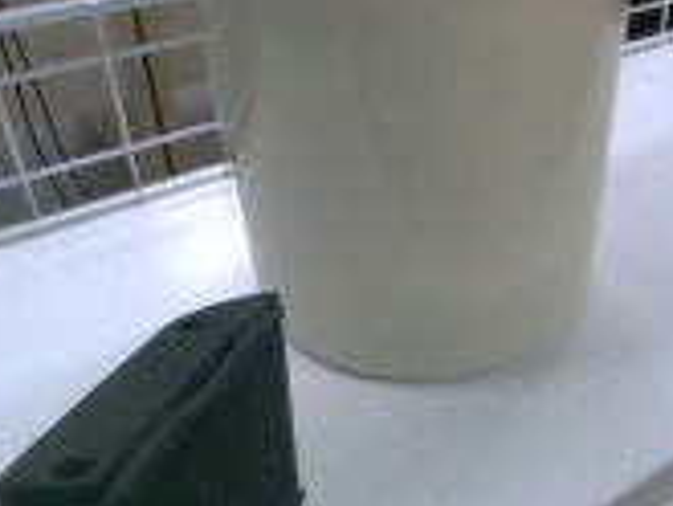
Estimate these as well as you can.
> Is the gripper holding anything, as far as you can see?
No, nothing visible
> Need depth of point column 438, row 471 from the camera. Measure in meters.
approx. 0.161m
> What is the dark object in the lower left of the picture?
A gripper finger
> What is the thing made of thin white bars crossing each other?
A wire grid or rack
